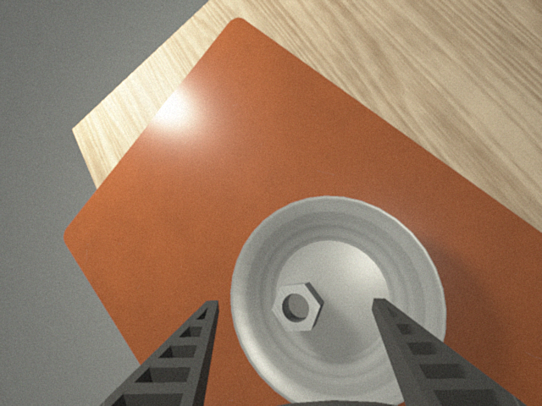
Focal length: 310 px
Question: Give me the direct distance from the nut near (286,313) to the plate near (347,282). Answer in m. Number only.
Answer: 0.062

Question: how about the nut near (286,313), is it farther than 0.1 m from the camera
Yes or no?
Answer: Yes

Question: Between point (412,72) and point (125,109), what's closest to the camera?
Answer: point (412,72)

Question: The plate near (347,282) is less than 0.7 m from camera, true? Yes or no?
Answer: Yes

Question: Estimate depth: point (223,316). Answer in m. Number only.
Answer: 0.318

